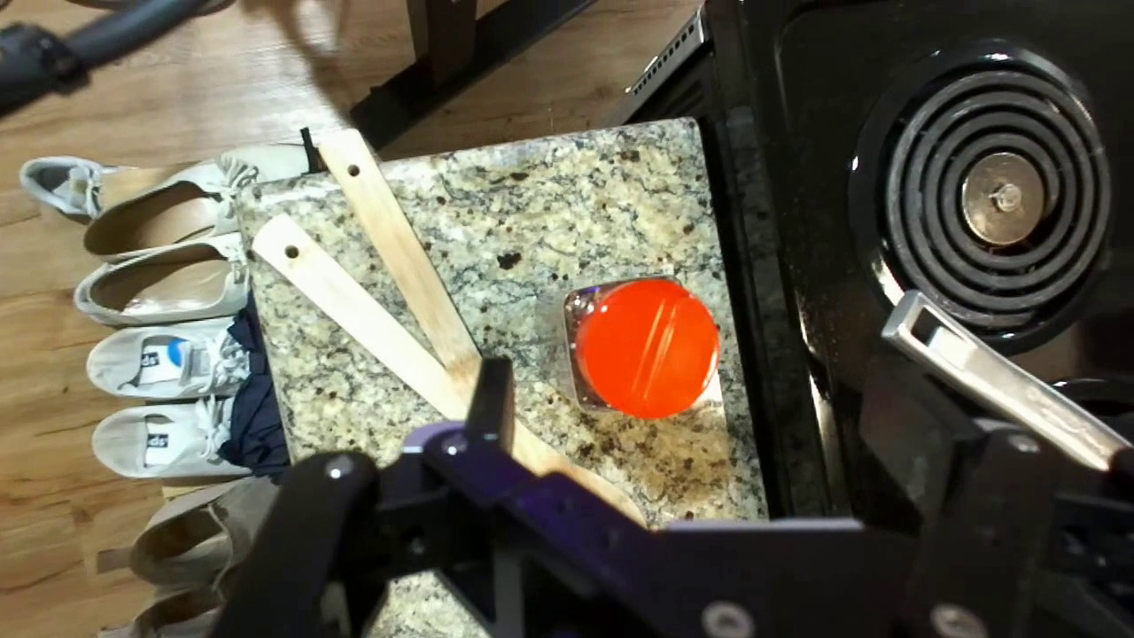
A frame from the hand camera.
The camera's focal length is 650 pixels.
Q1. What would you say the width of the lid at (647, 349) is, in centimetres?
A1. 5.4 cm, roughly.

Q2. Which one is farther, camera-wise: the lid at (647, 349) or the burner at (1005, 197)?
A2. the burner

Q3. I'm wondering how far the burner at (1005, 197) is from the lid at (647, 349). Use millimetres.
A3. It's about 263 mm.

